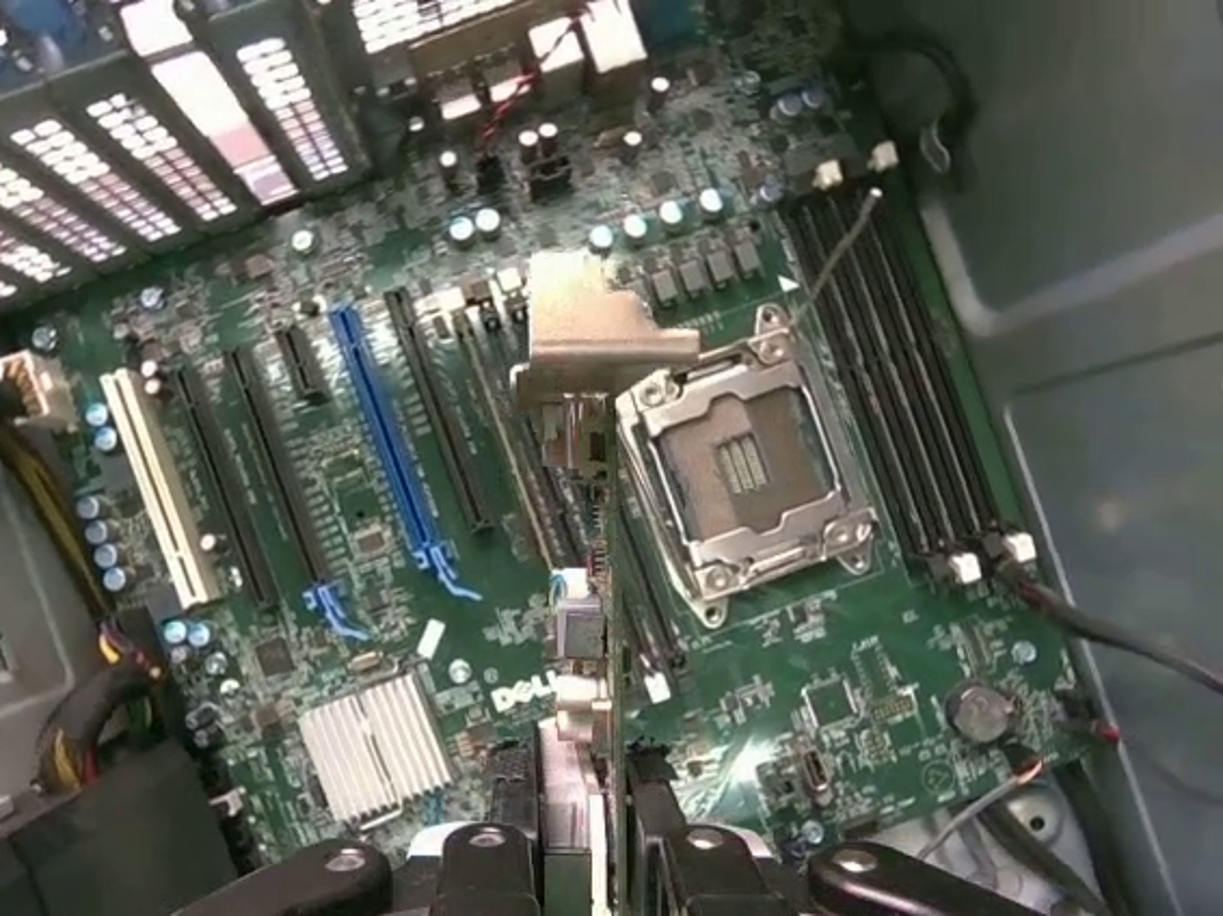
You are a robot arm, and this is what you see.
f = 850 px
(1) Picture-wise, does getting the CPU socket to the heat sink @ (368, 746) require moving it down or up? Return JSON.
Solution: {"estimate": "down"}
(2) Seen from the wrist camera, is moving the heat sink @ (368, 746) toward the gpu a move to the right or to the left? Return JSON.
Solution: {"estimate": "right"}
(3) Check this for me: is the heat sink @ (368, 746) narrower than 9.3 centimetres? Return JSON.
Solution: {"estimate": true}
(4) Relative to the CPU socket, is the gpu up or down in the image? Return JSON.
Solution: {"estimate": "down"}
